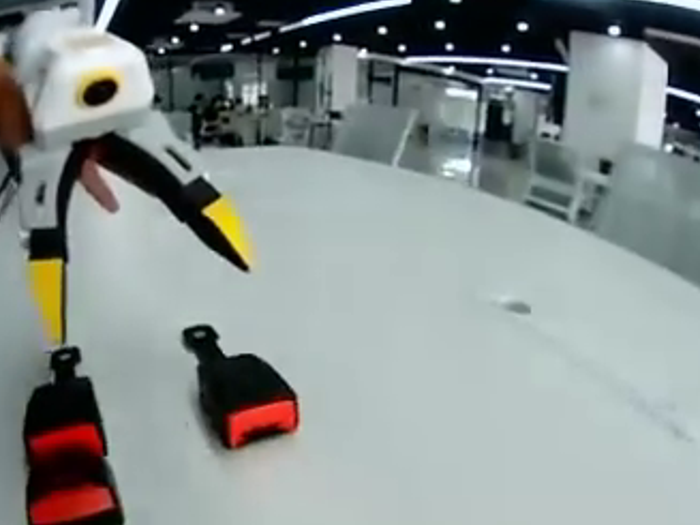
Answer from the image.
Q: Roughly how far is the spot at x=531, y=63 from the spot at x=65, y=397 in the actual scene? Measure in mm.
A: Just about 6746 mm.
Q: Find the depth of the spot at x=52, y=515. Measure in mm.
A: The depth is 153 mm.
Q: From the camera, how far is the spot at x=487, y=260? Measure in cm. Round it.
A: The spot at x=487, y=260 sits about 65 cm away.
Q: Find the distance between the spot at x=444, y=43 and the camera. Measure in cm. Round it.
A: Approximately 623 cm.
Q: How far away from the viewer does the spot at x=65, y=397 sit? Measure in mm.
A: 228 mm or so.
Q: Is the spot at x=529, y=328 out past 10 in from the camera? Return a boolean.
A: True
